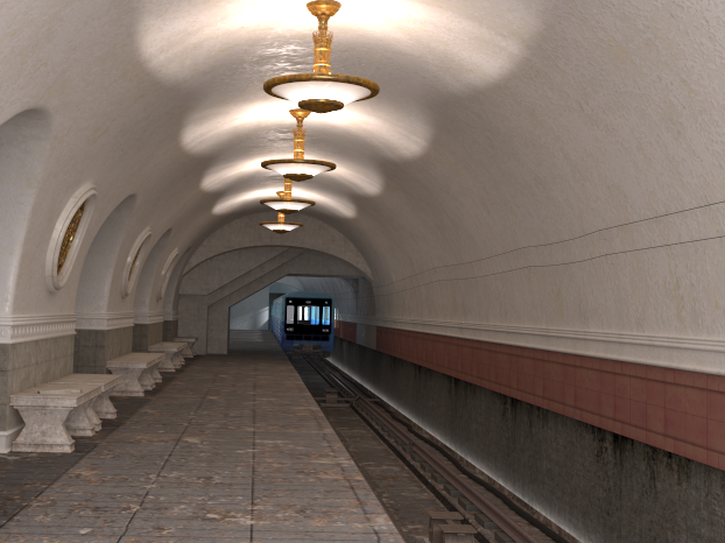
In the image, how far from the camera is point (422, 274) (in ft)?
66.5

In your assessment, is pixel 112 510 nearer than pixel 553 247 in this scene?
Yes

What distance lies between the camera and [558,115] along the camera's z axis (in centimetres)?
919

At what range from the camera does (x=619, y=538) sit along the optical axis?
998cm

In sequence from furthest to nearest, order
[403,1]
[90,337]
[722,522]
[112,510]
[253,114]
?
[90,337]
[253,114]
[403,1]
[722,522]
[112,510]

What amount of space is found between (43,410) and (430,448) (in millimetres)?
10284

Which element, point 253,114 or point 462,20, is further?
point 253,114

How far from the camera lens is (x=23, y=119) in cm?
816

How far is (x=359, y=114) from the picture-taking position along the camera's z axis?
531 inches

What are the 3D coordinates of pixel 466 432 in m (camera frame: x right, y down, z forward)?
(1.68, 2.61, 17.02)

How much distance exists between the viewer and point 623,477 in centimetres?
992

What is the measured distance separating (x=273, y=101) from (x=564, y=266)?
14.1ft

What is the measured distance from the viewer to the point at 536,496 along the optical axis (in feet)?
42.1

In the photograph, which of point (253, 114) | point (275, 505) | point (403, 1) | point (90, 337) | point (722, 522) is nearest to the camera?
point (275, 505)

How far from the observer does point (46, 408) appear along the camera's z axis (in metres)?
9.28

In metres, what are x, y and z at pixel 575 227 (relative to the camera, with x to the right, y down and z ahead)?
(2.12, -0.44, 10.48)

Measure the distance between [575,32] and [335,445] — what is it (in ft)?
16.0

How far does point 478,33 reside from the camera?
8.75 metres

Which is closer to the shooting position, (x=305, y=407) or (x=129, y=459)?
(x=129, y=459)

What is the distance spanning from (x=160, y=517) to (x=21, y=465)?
2.41 metres

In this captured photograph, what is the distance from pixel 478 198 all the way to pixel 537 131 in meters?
3.61

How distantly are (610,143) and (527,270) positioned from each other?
4.19 metres

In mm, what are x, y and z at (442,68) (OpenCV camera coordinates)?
(780, -1994, 10128)
